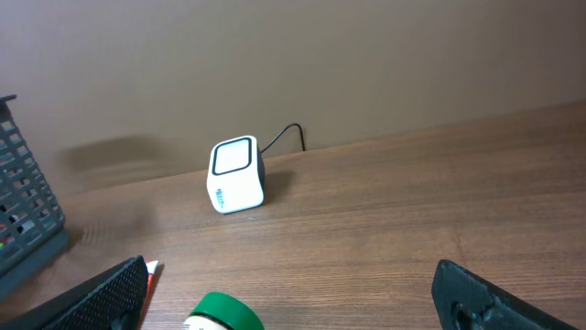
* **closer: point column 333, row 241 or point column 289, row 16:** point column 333, row 241
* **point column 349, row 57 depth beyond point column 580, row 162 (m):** 0.16
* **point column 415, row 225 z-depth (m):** 0.36
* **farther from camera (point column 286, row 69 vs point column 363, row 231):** point column 286, row 69
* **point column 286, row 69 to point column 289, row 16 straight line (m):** 0.09
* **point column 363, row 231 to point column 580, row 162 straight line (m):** 0.29
